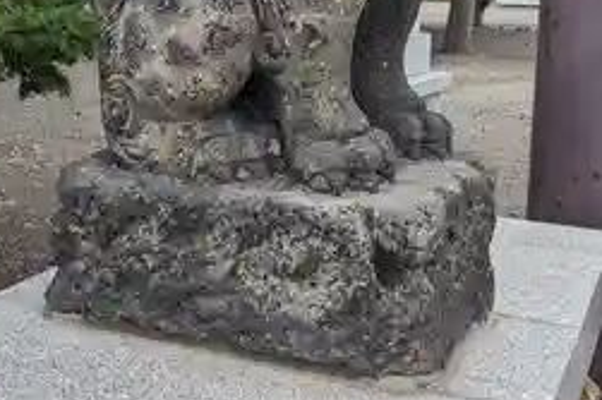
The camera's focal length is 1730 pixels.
- Please tell me the depth of the stone pedestal @ [284, 264] as seen from the camera. Tell me briefly.
- 1.88 meters from the camera.
- What's the camera depth reading for the surface at [284, 180]? Tell me briefly.
- That's 1.97 meters.
- What's the distance from my viewpoint to the surface at [205, 391]? Tell me briefly.
- I'd estimate 1.82 meters.
- Depth of the surface at [353, 223] from the viewer? Tell me briefly.
- About 1.86 meters from the camera.
- is the surface at [396, 22] further away than 3 meters from cam
(Y/N)
- N
- Now find how far the surface at [396, 22] is from the stone pedestal @ [284, 264]. Tell me briefly.
- Close to 0.39 meters.
- So how far is the surface at [205, 391] from the surface at [284, 180]? Tell me briefly.
- My estimate is 0.27 meters.
